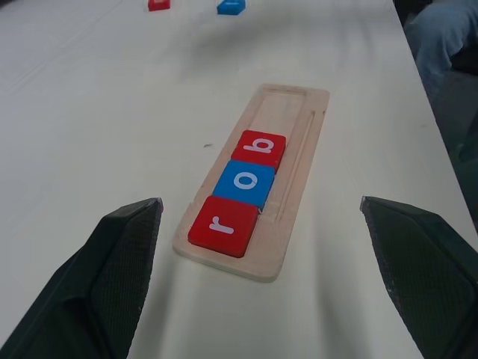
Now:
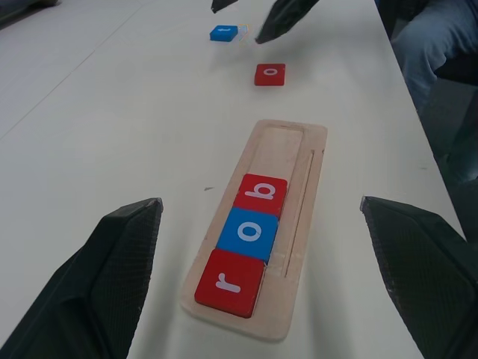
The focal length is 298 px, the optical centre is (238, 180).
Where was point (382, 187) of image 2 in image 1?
[382, 147]
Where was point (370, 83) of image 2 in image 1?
[377, 52]
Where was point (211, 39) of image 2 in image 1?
[219, 12]
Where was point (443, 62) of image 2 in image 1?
[459, 48]
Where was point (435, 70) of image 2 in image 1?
[450, 57]
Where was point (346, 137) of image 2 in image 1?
[348, 102]
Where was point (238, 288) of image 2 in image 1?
[231, 230]
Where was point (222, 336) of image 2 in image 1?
[213, 277]
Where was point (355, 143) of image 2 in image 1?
[357, 106]
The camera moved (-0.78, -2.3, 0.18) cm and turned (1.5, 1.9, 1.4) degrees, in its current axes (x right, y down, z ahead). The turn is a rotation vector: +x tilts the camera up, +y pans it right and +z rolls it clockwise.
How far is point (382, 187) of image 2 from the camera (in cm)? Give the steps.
Same point in image 1: (382, 147)
Lens distortion: small
Without the rotation = (382, 147) rotated by (-1.5, -1.9, -1.4) degrees = (369, 152)
Disparity in y = 152 − 187 = -35 px
Pixels from centre = 152 − 180 = -28 px
Depth = (focal length × move down − pixels from centre × move ahead) ÷ disparity = (298 × (-2.3) − (-28) × 0.18) ÷ (-35) = (-685.4 − (-5.04)) ÷ (-35) = -680.36 ÷ (-35) = 19.4 cm
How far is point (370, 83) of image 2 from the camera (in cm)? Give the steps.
Same point in image 1: (377, 52)
Lens distortion: small
Without the rotation = (377, 52) rotated by (-1.5, -1.9, -1.4) degrees = (361, 60)
Disparity in y = 60 − 83 = -23 px
Pixels from centre = 60 − 180 = -120 px
Depth = (focal length × move down − pixels from centre × move ahead) ÷ disparity = (298 × (-2.3) − (-120) × 0.18) ÷ (-23) = (-685.4 − (-21.6)) ÷ (-23) = -663.8 ÷ (-23) = 28.9 cm
